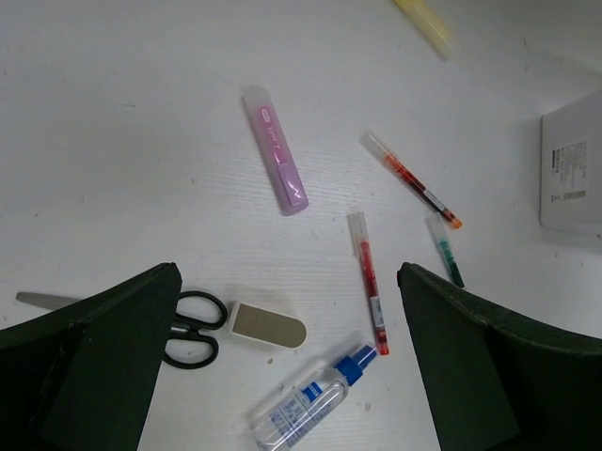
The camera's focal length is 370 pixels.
> To have a horizontal scan of the image reach the green pen at (434, 221) before the blue-capped bottle at (280, 427), should it begin at the right or left edge? Answer in JSON.
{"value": "right"}
> Would denying that the green pen at (434, 221) is to the right of the scissors at (186, 328) be a mistake? Answer in JSON.
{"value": "yes"}
> Would it be a mistake to describe the blue-capped bottle at (280, 427) as being to the right of the scissors at (186, 328) in this photo? Answer in JSON.
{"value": "no"}
